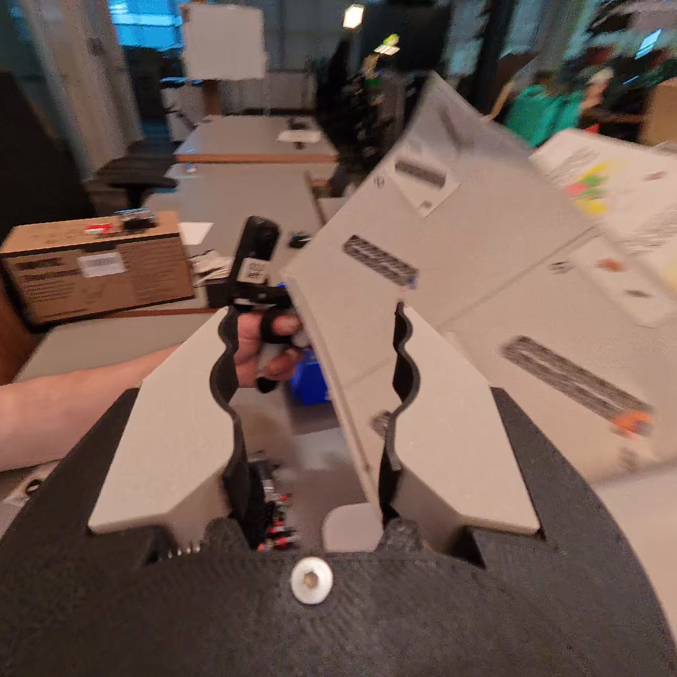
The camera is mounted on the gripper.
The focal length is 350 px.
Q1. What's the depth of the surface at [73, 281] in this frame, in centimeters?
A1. roughly 60.0 cm

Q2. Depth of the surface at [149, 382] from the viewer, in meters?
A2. roughly 0.088 m

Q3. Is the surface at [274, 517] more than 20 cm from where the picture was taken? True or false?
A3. true

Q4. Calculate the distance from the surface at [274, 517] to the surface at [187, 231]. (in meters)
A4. roughly 0.882 m

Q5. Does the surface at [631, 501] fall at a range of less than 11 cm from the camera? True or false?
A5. false

